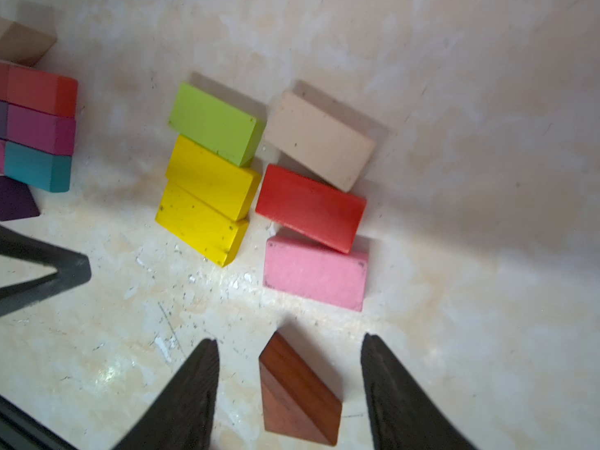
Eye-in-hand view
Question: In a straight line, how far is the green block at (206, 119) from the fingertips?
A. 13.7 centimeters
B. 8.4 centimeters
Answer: A

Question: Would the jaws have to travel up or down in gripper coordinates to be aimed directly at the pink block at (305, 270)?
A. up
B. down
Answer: B

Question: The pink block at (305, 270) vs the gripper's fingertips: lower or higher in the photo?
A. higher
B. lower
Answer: A

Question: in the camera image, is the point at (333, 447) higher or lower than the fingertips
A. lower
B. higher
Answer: A

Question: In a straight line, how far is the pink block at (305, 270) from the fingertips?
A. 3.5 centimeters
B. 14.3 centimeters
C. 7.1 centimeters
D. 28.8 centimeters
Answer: C

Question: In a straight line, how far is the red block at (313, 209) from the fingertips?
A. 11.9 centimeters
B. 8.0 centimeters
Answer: B

